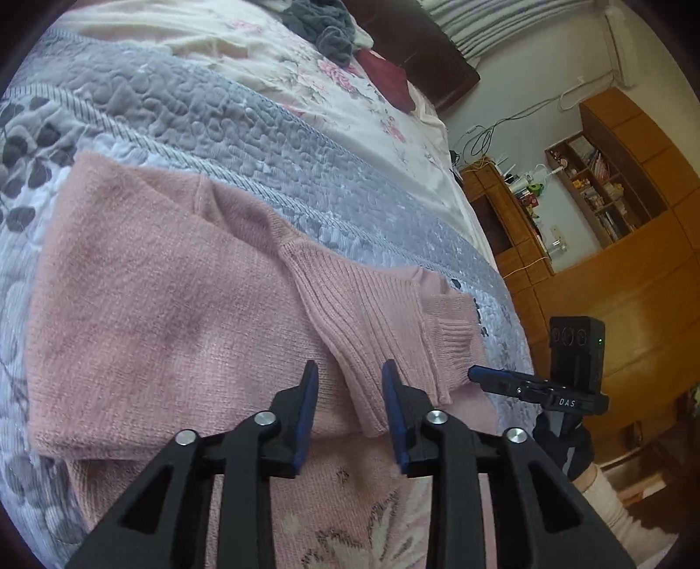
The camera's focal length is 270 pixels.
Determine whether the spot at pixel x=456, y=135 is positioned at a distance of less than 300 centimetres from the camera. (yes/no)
Yes.

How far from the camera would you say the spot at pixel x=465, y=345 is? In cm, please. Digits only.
33.7

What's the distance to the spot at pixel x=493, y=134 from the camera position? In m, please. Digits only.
1.690

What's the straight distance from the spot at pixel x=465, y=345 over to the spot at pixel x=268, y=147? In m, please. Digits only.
0.351

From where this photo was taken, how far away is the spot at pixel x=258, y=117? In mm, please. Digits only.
248

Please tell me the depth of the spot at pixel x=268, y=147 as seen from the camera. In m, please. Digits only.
0.261

